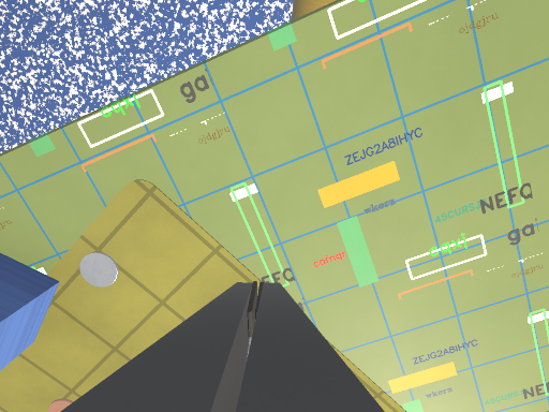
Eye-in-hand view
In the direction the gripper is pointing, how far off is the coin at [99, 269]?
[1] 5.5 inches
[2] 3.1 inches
2

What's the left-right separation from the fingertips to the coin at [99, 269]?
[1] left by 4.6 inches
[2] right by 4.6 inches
1

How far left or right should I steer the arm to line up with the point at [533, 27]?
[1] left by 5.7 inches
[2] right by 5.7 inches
2

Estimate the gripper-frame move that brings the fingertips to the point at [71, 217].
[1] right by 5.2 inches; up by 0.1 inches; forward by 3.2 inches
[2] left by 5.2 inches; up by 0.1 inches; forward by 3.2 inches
2

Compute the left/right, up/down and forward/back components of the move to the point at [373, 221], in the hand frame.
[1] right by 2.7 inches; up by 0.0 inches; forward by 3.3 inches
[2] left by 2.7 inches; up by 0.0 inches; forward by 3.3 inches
1

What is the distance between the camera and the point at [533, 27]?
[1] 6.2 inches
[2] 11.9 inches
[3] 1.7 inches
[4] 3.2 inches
1

